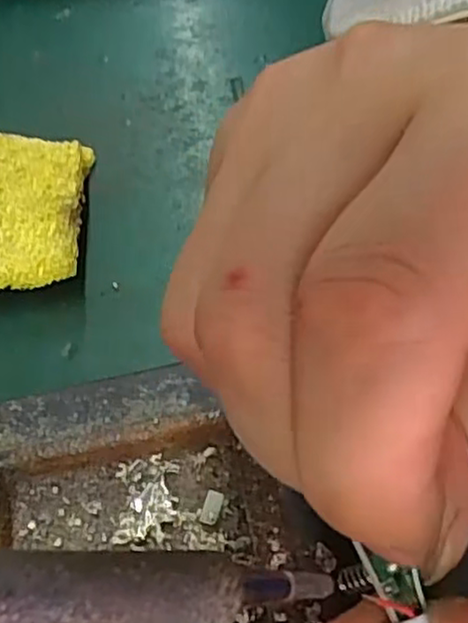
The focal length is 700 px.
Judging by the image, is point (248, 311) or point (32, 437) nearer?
point (248, 311)

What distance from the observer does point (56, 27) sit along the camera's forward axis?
0.928 ft

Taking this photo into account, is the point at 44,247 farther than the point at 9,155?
No

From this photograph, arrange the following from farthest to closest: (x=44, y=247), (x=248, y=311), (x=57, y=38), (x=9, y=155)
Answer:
(x=57, y=38) > (x=9, y=155) > (x=44, y=247) > (x=248, y=311)

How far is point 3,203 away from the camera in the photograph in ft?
0.72

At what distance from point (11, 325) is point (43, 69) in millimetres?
118

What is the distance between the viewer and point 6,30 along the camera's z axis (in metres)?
0.28

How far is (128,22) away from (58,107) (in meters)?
0.05

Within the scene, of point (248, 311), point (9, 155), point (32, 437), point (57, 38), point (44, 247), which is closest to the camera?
point (248, 311)

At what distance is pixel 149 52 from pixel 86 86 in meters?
0.03

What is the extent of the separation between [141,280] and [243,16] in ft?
0.42

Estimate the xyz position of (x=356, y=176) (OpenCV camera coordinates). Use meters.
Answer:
(0.016, -0.018, 0.095)

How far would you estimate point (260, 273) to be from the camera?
93 millimetres

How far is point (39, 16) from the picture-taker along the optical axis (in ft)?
0.94

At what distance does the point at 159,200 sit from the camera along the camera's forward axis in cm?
23.2

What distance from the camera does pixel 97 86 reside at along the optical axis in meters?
0.26

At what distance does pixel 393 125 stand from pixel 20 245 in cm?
14.1

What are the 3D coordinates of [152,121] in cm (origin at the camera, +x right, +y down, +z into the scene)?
(-2.9, -6.8, 25.0)

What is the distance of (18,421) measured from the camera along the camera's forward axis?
7.01 inches

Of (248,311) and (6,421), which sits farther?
(6,421)

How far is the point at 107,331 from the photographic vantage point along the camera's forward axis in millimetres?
205

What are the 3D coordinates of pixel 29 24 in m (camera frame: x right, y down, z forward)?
(-0.084, -0.117, 0.285)

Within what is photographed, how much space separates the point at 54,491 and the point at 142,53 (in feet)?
0.57
